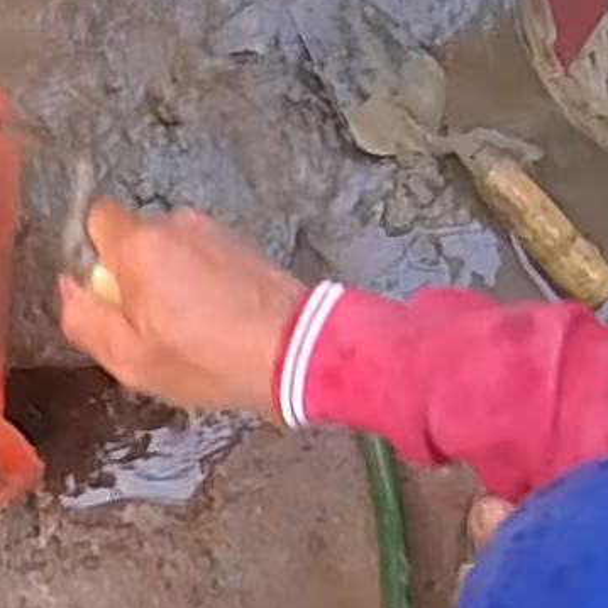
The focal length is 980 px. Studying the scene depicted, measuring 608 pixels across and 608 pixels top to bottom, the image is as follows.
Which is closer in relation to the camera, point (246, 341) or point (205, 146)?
point (246, 341)

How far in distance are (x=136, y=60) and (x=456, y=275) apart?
26.8 cm

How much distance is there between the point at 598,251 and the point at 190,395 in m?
0.354

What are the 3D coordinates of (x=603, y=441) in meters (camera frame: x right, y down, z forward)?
(0.109, 0.048, 0.377)

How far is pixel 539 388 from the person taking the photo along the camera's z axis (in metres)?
0.386

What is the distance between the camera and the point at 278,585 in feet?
2.071

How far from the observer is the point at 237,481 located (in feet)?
2.135

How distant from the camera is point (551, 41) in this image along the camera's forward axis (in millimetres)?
641

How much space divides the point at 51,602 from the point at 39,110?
31.7 centimetres

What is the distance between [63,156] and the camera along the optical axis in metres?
0.676

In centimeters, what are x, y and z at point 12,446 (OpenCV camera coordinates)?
(-13.5, 6.4, 46.9)

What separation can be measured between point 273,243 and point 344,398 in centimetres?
28.0

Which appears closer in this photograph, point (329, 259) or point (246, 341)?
point (246, 341)

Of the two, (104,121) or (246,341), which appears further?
(104,121)

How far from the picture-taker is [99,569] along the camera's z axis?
2.107ft

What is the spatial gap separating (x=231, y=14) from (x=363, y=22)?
97mm

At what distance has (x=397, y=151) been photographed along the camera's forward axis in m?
0.667

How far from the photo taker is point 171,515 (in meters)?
0.650

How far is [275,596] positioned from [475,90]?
356 mm

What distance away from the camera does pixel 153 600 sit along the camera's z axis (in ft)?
2.078

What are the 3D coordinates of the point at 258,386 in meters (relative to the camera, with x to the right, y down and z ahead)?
(-0.019, 0.033, 0.415)
